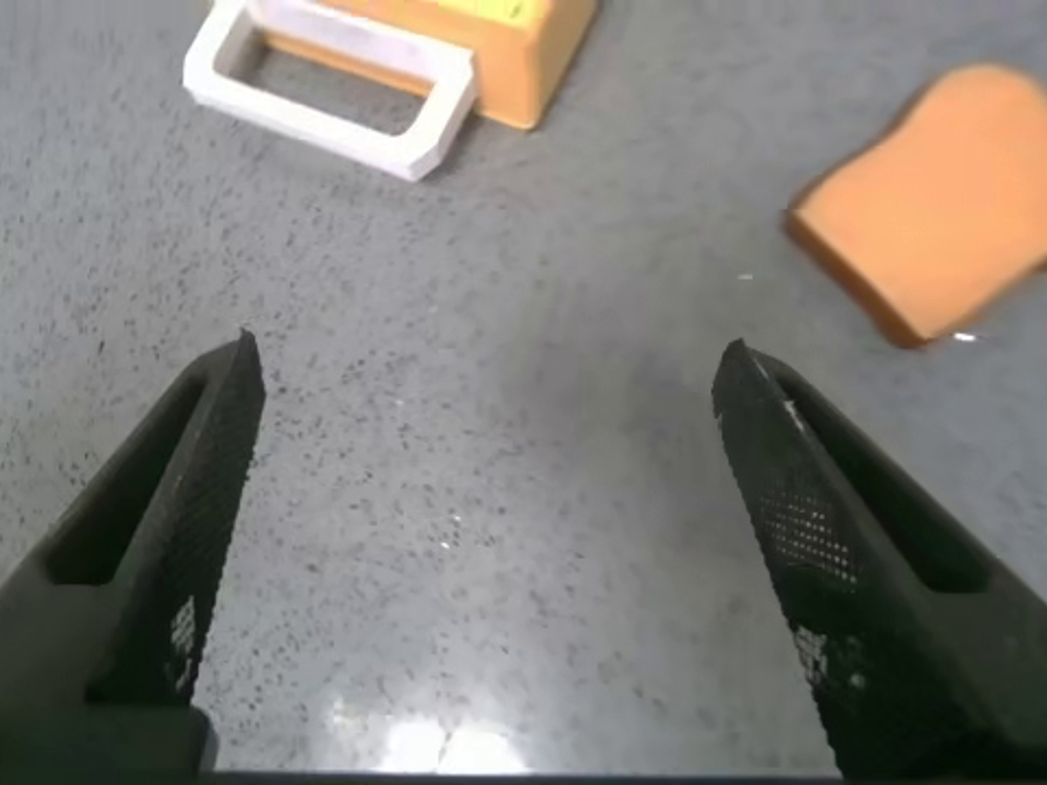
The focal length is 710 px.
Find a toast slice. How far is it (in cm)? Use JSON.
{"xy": [963, 197], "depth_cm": 29.7}
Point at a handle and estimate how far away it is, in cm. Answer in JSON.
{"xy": [330, 83], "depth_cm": 39.0}
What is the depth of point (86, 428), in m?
0.370
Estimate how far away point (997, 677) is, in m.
0.067
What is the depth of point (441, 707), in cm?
30.9
